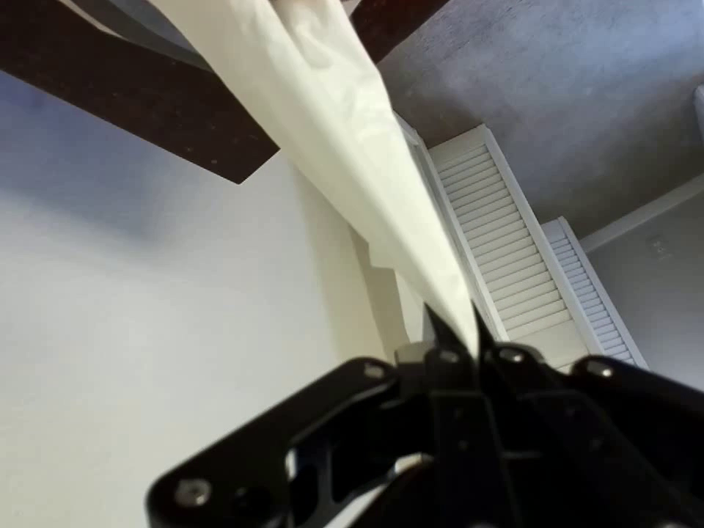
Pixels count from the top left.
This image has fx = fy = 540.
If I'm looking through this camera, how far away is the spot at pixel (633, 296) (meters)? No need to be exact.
2.8 m.

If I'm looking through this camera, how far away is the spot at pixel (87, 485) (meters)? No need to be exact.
0.7 m.

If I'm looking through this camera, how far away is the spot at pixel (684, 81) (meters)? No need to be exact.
2.1 m.

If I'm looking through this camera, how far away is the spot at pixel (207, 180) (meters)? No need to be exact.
1.2 m.

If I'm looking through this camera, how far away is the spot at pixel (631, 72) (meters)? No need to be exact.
2.0 m.

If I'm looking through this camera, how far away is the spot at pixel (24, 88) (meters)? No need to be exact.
0.9 m.

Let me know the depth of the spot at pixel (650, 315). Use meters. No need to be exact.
2.8 m.

